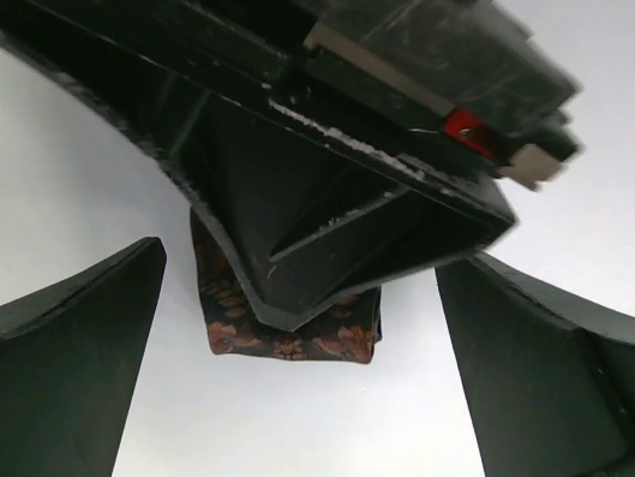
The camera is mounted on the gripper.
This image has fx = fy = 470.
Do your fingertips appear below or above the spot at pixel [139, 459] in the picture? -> above
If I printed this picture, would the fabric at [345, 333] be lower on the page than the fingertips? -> yes
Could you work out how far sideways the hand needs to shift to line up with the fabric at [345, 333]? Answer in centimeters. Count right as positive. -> +1.5
